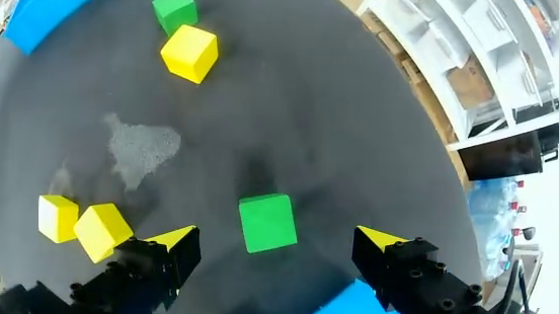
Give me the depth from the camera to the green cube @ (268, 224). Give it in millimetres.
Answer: Approx. 117 mm.
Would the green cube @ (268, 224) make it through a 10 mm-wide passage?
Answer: No.
